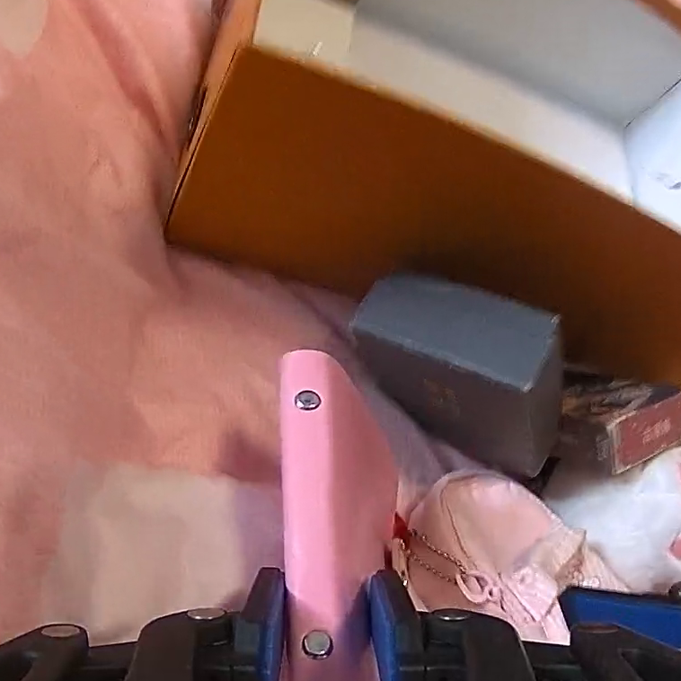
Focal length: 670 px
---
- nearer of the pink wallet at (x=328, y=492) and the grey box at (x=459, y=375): The pink wallet
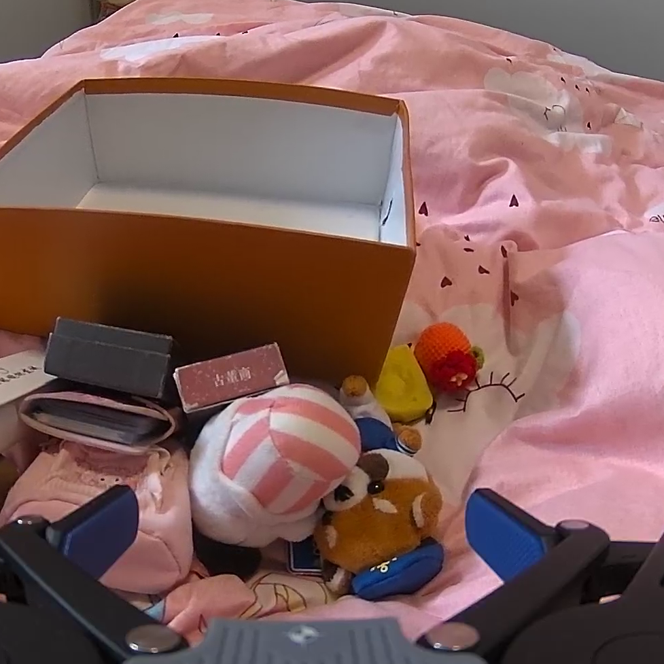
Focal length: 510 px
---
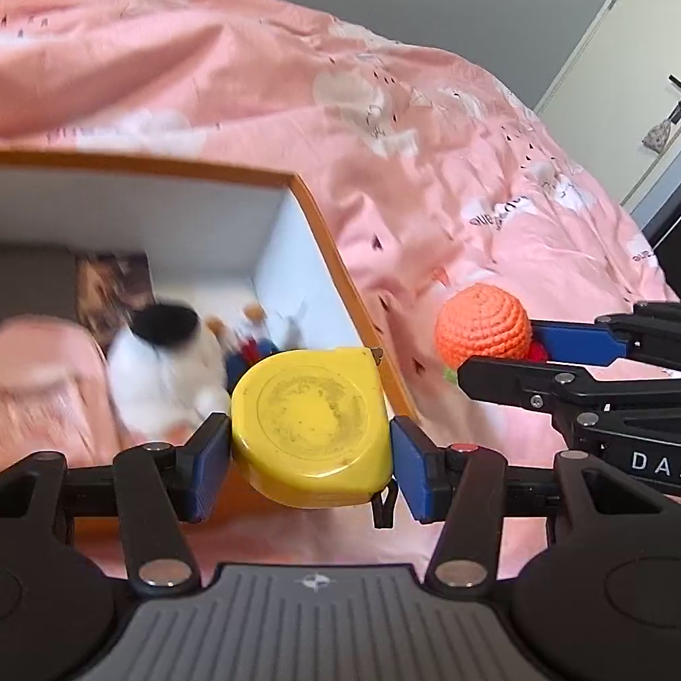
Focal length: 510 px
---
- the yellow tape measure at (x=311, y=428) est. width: 4.5 cm
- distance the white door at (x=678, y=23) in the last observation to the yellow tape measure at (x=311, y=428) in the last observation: 254.1 cm
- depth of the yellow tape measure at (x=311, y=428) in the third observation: 14.0 cm
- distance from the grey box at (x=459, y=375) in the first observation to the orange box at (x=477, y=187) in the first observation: 6.6 cm
